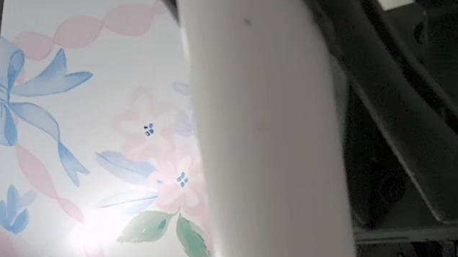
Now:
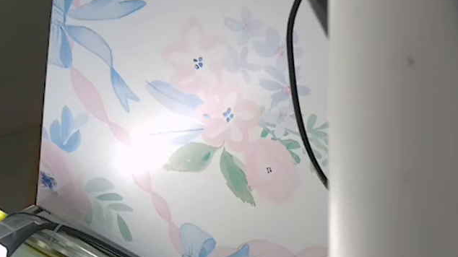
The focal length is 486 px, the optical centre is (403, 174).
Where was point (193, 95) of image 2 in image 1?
[145, 163]
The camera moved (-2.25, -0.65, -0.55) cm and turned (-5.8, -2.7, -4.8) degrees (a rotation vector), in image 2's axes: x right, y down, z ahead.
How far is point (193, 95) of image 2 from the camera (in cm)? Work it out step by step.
In image 1: (145, 163)
Lens distortion: small, but non-square pixels can throw off triangulation
Depth ≈ 66.3 cm
